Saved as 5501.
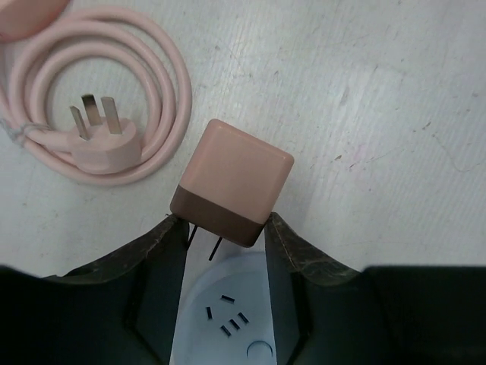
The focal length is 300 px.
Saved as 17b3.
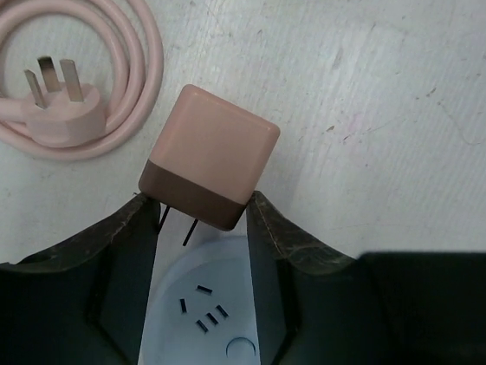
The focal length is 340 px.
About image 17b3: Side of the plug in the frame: left.
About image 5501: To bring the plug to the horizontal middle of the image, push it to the right.
